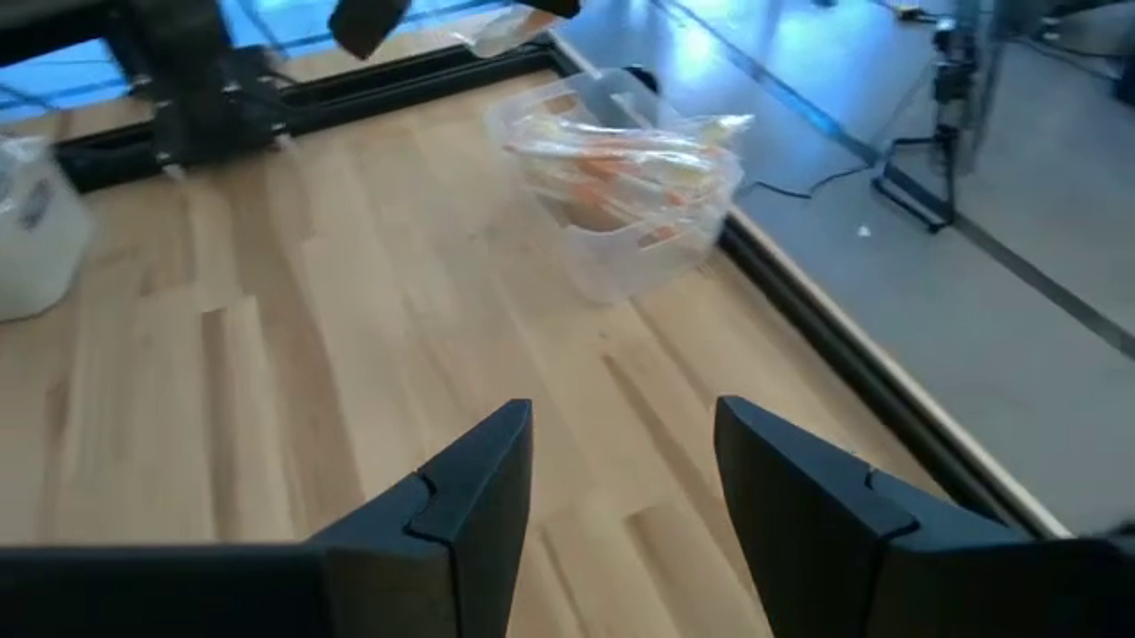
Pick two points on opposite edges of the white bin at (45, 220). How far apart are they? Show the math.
Actual size ≈ 13.1 cm
Opposite edges: (46, 146), (46, 309)
Apparent size = 309 − 146 = 163 px
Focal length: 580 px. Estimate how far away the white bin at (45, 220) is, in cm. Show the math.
Depth = focal length × actual size ÷ apparent size = 580 × 13.1 ÷ 163 = 46.6 cm
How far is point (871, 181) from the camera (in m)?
1.86
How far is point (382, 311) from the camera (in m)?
0.45
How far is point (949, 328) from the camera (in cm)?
148.9
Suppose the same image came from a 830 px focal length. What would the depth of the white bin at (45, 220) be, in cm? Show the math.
Depth = focal length × actual size ÷ apparent size = 830 × 13.1 ÷ 163 = 66.7 cm
